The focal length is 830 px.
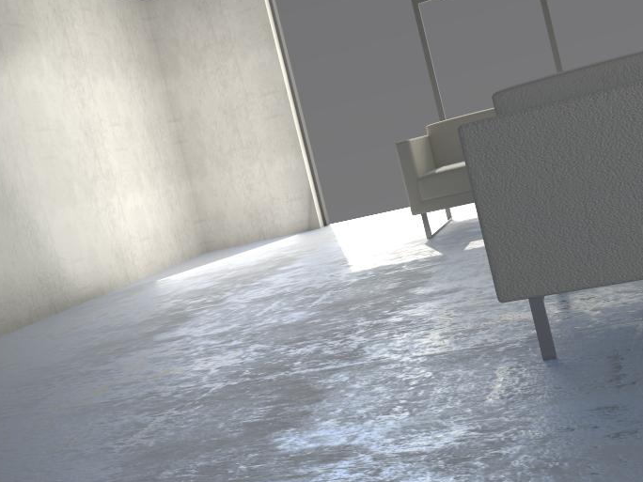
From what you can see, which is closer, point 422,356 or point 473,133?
point 473,133

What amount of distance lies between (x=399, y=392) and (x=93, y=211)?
4.81 metres

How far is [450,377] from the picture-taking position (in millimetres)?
2079

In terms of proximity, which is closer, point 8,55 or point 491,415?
point 491,415

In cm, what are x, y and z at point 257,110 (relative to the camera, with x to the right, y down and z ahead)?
(-59, -121, 764)

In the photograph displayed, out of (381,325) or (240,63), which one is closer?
(381,325)

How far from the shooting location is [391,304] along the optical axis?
3.18 meters

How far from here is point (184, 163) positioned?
7951mm

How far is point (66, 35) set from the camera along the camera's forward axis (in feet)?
21.3

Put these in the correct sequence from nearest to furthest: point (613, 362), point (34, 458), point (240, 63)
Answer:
1. point (613, 362)
2. point (34, 458)
3. point (240, 63)

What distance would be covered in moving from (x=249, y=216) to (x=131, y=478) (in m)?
6.02

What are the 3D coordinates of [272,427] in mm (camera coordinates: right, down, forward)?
(-119, 445, 2012)

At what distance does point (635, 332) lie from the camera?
210 cm

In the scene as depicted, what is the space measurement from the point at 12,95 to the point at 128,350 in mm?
2974

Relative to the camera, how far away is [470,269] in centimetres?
355

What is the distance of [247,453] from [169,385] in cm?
91

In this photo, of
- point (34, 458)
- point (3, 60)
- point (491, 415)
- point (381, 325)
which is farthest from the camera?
point (3, 60)

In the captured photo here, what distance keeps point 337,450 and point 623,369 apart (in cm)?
64

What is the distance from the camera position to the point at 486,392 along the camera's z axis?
190 cm

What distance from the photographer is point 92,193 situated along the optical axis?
6.43 meters

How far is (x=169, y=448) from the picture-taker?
2.03m

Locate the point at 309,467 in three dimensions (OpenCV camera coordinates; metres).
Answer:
(-0.02, 0.45, 1.69)

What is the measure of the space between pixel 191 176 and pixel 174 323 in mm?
4114
